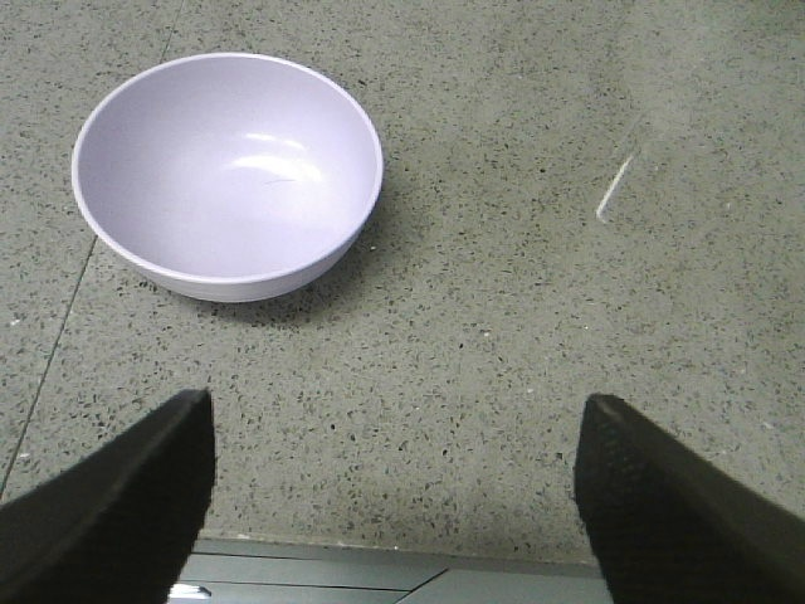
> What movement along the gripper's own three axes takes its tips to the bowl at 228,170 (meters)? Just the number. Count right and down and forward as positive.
-0.088, -0.008, 0.225
